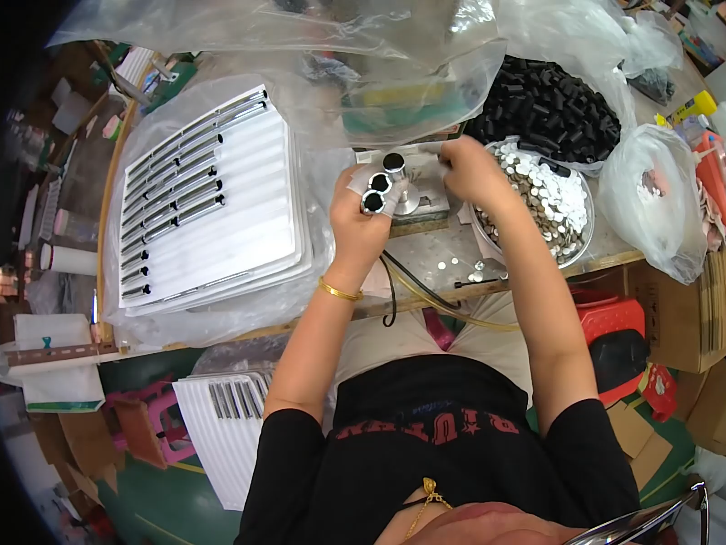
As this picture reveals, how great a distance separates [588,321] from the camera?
0.507 metres

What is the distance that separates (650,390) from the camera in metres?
0.693

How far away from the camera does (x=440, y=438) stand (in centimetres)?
24.9

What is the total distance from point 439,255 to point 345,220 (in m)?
0.199

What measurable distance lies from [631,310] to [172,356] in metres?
2.088

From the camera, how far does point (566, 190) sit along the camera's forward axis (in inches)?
13.93

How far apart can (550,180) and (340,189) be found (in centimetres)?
33.0

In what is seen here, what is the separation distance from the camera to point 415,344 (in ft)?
1.658

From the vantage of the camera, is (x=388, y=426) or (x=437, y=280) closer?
(x=388, y=426)

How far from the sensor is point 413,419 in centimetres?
29.3

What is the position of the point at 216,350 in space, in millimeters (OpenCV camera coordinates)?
(-449, 224, 743)

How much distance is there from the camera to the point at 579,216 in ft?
1.170

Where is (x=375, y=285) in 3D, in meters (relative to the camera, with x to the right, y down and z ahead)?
(0.019, 0.020, 0.428)

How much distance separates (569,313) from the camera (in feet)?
0.868

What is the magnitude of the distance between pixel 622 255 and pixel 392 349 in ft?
1.534

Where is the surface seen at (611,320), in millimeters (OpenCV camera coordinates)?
(620, 117, 494)

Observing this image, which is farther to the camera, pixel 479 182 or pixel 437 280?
pixel 437 280

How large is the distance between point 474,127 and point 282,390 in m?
0.479

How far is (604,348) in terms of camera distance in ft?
1.492

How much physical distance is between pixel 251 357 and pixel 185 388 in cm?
22.8

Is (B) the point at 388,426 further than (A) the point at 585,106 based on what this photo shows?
No
